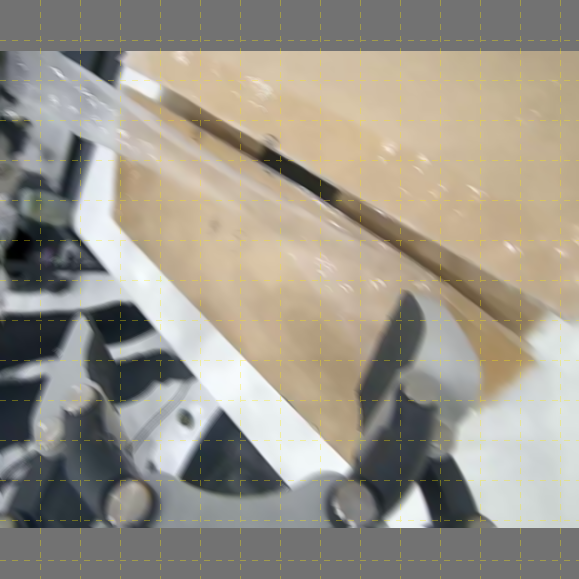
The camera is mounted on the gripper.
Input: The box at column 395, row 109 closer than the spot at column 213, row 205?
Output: Yep.
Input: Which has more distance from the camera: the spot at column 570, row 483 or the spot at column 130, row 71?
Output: The spot at column 130, row 71.
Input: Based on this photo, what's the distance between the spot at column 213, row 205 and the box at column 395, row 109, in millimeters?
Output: Around 125 millimeters.
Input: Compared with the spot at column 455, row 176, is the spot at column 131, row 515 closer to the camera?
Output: Yep.
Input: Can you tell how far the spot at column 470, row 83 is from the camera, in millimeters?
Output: Around 147 millimeters.
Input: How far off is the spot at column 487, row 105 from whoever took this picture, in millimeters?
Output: Around 143 millimeters.
